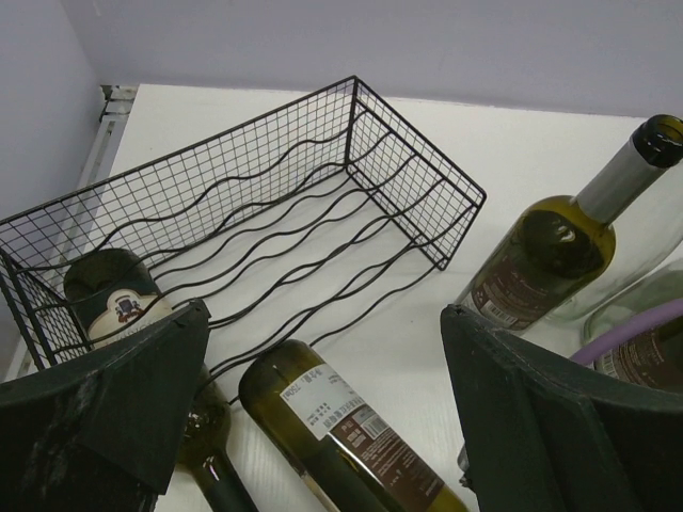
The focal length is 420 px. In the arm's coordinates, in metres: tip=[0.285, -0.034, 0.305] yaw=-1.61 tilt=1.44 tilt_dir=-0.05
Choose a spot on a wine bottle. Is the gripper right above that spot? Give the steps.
Wine bottle: at (648, 229)
Going straight down, the gripper lands at: (306, 419)
Error right in the picture ≈ 0.282 m
Error up in the picture ≈ 0.148 m
Picture right, in the arm's axes = (cos(yaw), sin(yaw)) = (cos(-1.61), sin(-1.61)) = (-0.039, -0.999)
Picture up, in the arm's axes = (-sin(yaw), cos(yaw)) = (0.999, -0.039)
Move = error right × picture right + error up × picture up = 0.282 × (-0.039, -0.999) + 0.148 × (0.999, -0.039) = (0.137, -0.287) m
Target = tip + move = (0.285, -0.034) + (0.137, -0.287) = (0.422, -0.321) m
Distance to move = √(0.137² + (-0.287)²) = 0.318 m
Lined up (within 0.02 m)? 0.318 ≥ 0.02, so no
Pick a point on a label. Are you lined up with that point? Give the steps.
Label: at (126, 304)
Going straight down, the gripper lands at: (306, 419)
Error right in the picture ≈ -0.161 m
Error up in the picture ≈ 0.098 m
Picture right, in the arm's axes = (cos(yaw), sin(yaw)) = (cos(-1.61), sin(-1.61)) = (-0.039, -0.999)
Picture up, in the arm's axes = (-sin(yaw), cos(yaw)) = (0.999, -0.039)
Move = error right × picture right + error up × picture up = -0.161 × (-0.039, -0.999) + 0.098 × (0.999, -0.039) = (0.104, 0.157) m
Target = tip + move = (0.285, -0.034) + (0.104, 0.157) = (0.389, 0.123) m
Distance to move = √(0.104² + 0.157²) = 0.188 m
Lined up (within 0.02 m)? 0.188 ≥ 0.02, so no
